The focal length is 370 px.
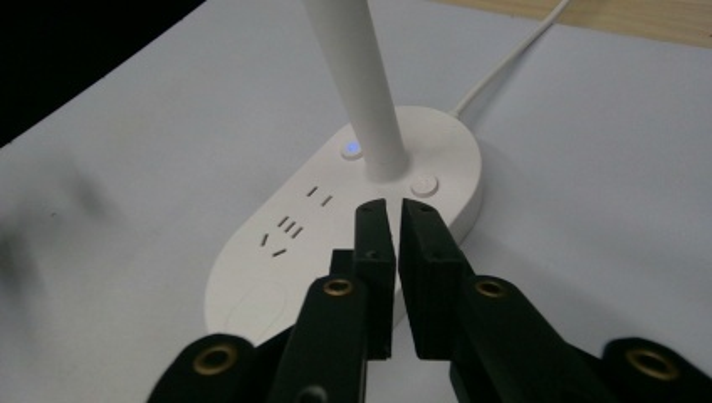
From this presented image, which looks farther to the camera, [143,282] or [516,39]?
[516,39]

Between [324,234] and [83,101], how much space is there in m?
0.420

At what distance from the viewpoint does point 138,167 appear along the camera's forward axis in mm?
331

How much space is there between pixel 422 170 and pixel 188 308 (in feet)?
0.553

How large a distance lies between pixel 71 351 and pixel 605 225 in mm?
332

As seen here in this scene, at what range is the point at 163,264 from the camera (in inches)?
10.15

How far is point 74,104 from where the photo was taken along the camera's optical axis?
43.9 cm

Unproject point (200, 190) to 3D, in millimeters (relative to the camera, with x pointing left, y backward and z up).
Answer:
(123, -289, 8)

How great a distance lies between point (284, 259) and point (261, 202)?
3.23 inches

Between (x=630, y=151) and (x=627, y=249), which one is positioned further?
(x=630, y=151)

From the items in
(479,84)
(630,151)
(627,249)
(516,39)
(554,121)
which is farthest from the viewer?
(516,39)

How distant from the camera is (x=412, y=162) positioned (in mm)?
205

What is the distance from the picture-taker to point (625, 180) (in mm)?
195

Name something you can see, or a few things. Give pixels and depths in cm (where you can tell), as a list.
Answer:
- small blue light (351, 148)
- white cord (504, 62)
- round button (424, 183): 19.2 cm

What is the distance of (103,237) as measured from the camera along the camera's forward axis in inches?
11.52

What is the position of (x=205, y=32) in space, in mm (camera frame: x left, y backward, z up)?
(184, -446, 207)

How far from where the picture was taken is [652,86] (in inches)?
8.68

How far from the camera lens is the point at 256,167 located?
11.21 inches
